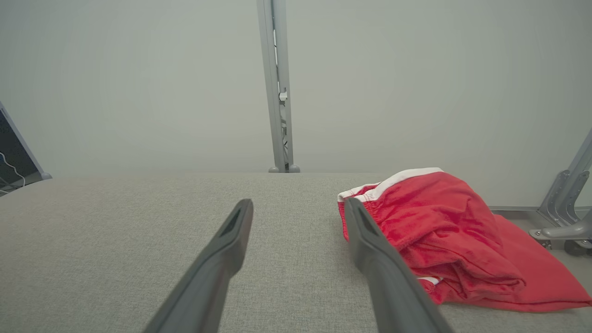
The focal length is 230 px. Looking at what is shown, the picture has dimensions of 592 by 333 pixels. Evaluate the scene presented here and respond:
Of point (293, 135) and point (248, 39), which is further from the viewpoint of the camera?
point (293, 135)

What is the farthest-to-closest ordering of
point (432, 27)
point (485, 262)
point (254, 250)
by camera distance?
point (432, 27)
point (254, 250)
point (485, 262)

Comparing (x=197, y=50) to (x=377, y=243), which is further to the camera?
(x=197, y=50)

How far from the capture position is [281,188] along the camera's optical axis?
43.9 centimetres

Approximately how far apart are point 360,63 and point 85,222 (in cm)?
72.8

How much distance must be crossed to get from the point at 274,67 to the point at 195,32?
9.35 inches

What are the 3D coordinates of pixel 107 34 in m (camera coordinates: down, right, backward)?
(-0.442, -0.552, -0.642)

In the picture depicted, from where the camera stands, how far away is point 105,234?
33.9 centimetres

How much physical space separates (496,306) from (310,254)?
0.671 ft

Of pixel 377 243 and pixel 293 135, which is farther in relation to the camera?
pixel 293 135

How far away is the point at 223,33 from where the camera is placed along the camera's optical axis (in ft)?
2.061

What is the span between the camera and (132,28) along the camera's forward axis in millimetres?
631

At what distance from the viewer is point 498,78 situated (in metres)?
0.623

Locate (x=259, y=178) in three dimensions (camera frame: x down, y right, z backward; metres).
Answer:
(-0.015, -0.078, -0.487)

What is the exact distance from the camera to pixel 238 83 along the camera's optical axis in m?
0.689

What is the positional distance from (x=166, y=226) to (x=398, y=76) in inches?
27.28

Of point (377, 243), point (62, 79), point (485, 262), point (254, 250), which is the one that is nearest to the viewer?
point (377, 243)

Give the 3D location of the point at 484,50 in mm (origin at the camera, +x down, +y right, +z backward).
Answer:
(-367, 514, -595)

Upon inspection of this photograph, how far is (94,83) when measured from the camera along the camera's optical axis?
0.709 metres

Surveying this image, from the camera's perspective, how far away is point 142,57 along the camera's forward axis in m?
0.667

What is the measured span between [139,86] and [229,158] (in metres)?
0.353

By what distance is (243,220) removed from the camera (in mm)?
94

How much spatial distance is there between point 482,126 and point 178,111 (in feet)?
3.169
